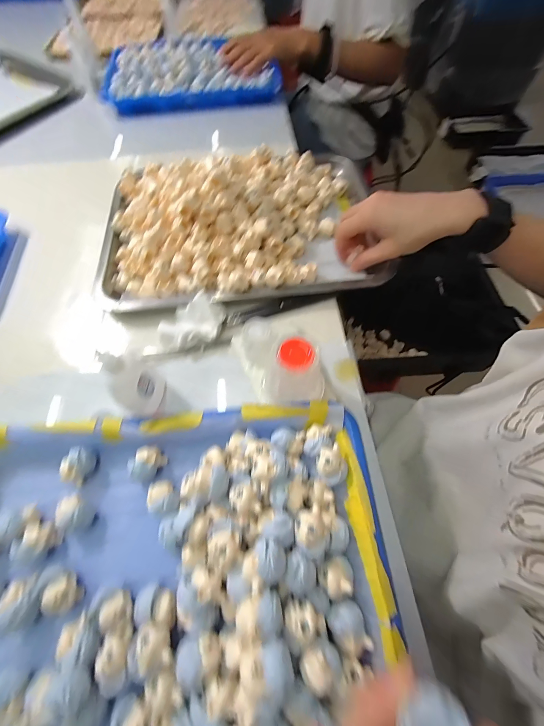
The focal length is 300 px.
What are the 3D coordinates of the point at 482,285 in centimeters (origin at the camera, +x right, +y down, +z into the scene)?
(37.7, -13.8, 53.5)

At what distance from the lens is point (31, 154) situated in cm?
60.9

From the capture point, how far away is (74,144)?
0.637 metres

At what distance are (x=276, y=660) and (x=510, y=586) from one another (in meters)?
0.150

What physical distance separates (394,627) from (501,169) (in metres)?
2.074

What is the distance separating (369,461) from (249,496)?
0.114m

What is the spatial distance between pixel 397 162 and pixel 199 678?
117.9 centimetres

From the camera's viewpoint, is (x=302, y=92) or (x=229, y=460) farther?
(x=302, y=92)

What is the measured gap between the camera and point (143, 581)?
215 millimetres

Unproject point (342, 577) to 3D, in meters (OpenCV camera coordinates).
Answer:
(0.047, 0.143, 0.200)

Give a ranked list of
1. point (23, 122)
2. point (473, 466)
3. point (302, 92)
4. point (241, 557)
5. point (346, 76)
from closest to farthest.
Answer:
point (241, 557) < point (473, 466) < point (23, 122) < point (346, 76) < point (302, 92)

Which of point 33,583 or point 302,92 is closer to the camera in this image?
point 33,583

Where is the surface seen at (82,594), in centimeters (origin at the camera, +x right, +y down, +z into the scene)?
(-13.8, 16.8, 21.7)

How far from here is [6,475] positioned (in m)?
0.250

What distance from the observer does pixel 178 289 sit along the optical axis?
342 millimetres

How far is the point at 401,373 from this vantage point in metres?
0.560

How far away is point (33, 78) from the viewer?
60.5 cm

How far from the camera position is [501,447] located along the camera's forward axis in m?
0.231

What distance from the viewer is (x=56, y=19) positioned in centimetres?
86.2

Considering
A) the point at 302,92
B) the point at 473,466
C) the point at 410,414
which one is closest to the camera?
the point at 473,466

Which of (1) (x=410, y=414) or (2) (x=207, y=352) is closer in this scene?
(2) (x=207, y=352)

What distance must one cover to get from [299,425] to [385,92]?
85.6cm

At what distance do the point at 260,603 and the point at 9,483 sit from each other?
0.742ft
